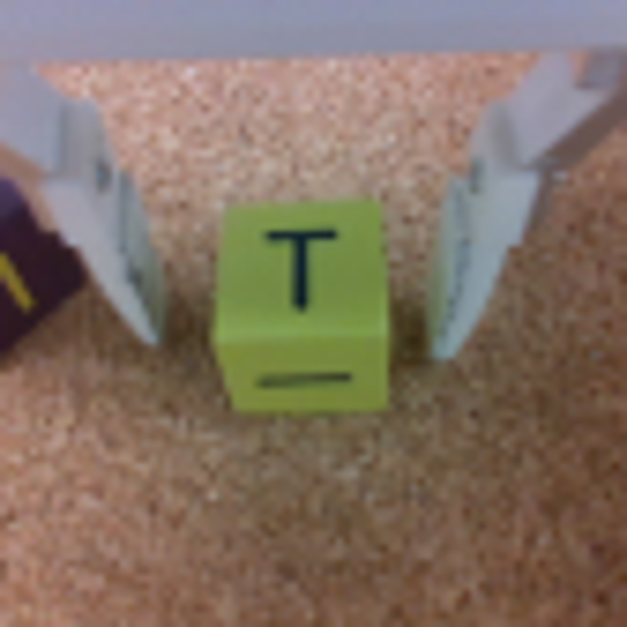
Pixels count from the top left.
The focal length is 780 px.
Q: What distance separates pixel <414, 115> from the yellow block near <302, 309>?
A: 74 mm
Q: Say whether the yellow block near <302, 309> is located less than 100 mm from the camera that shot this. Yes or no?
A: no
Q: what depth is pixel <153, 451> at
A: 175 mm
